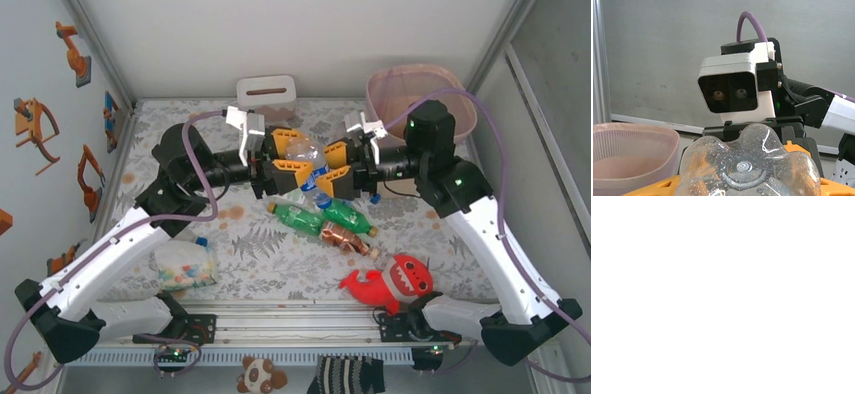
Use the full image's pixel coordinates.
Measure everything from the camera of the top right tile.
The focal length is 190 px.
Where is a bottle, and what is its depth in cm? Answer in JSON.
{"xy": [746, 181], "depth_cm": 6.0}
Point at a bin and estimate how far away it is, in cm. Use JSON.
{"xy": [631, 144], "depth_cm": 55.7}
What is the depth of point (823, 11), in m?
0.624
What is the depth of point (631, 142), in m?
0.557
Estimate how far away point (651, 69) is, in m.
0.748
